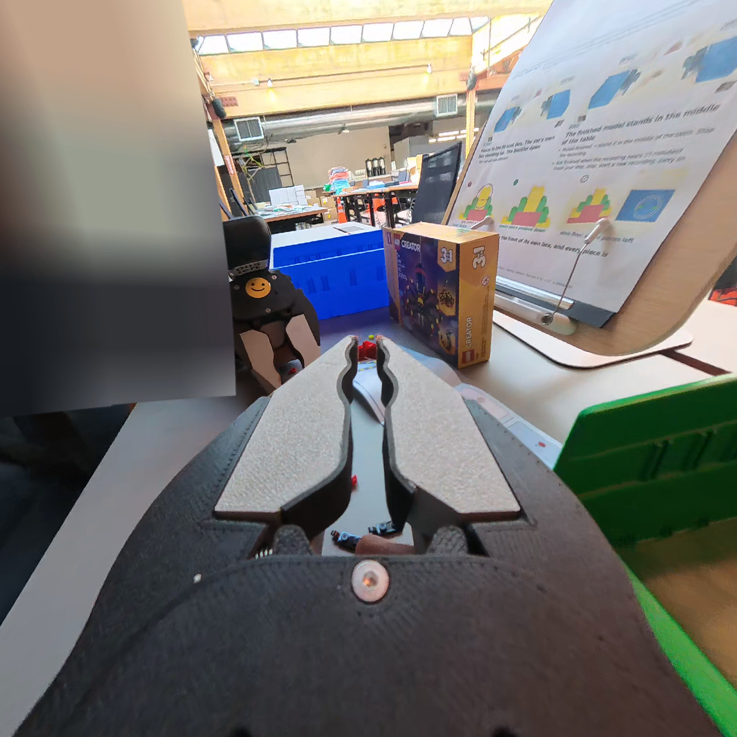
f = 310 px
From where the camera stands, is point (355, 354) or point (546, 7) closer? Answer in JSON. -> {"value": "point (355, 354)"}
Please report the distance between the lens and point (69, 428). Use centimeters. Round it. Answer in JSON. -> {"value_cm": 31}
Which is closer to the camera if you compare point (657, 514) and point (677, 394)? Answer in JSON. -> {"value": "point (677, 394)"}
Which of these two is further from the camera: point (357, 280), point (290, 443)? Answer in JSON. -> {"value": "point (357, 280)"}
How distant is point (357, 280) from point (546, 7) in centimeters? Round it. Answer in JSON. -> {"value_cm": 722}
